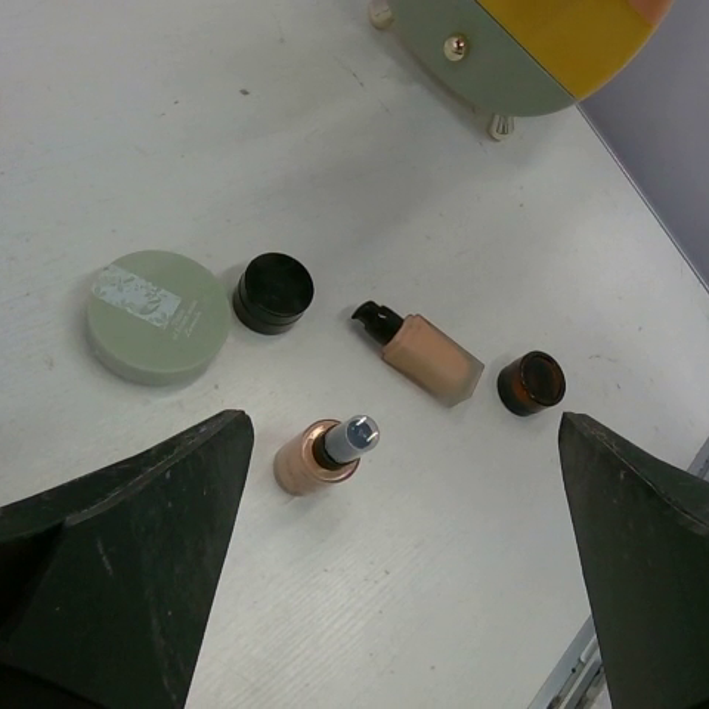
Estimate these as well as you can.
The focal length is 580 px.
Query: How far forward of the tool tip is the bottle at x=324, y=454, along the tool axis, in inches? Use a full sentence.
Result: Ignoring sideways offset, the bottle at x=324, y=454 is ahead of the fingertips along the gripper's axis by 3.0 in.
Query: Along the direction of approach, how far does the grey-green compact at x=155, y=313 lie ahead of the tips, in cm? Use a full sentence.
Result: Only counting the approach direction, the grey-green compact at x=155, y=313 is forward of the fingertip plane by 14.4 cm.
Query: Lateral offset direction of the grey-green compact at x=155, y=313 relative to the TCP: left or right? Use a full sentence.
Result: In the photo, the grey-green compact at x=155, y=313 is found to the left of the gripper.
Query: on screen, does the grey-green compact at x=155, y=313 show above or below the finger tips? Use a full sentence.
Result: The grey-green compact at x=155, y=313 appears above the finger tips in the image.
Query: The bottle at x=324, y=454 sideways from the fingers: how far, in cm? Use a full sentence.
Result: Compared with the fingertips, the bottle at x=324, y=454 sits off to the side by 4.8 cm left.
